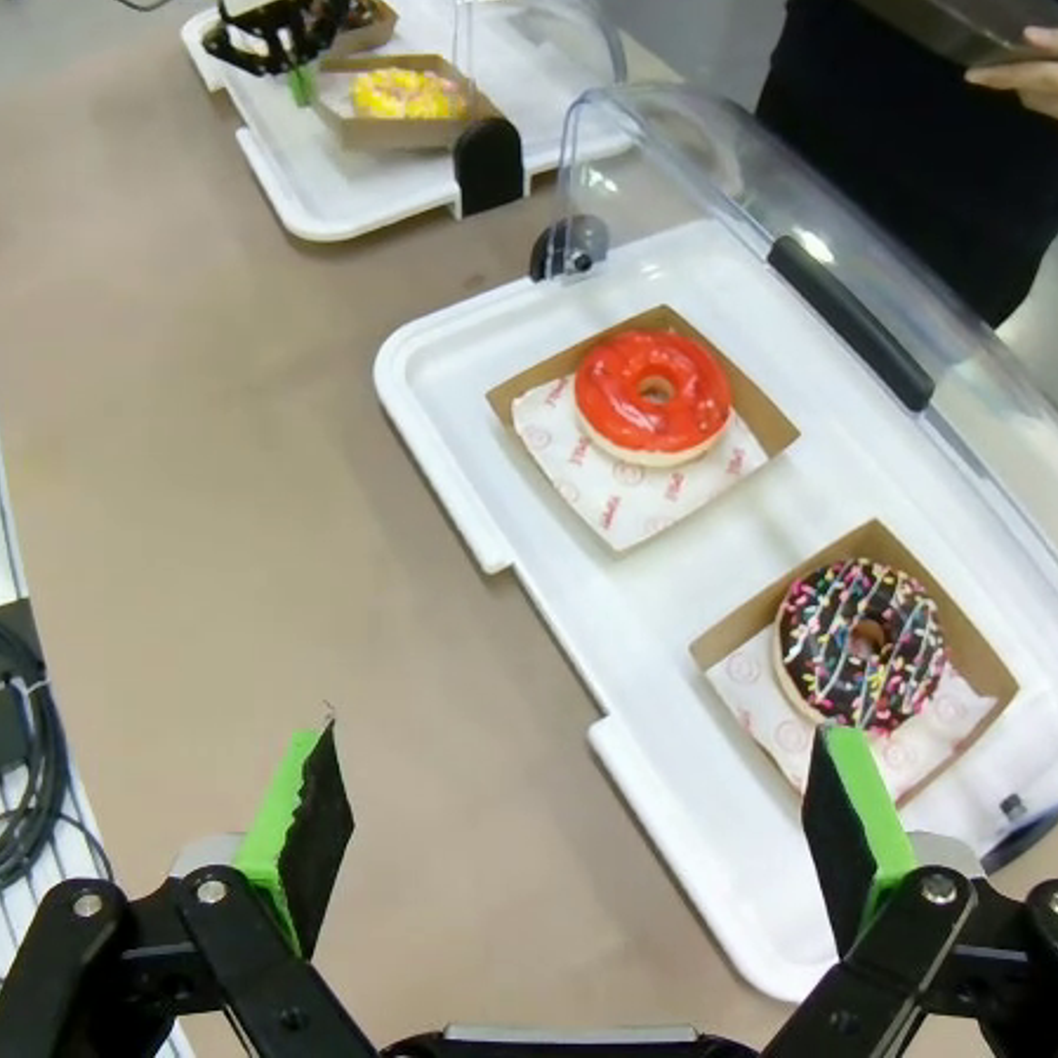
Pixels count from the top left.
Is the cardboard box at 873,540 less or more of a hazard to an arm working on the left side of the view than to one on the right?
less
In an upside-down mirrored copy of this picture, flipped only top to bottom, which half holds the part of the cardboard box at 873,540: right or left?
right
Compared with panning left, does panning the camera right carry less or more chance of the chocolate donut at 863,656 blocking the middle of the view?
more
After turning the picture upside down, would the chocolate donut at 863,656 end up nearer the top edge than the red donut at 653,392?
yes
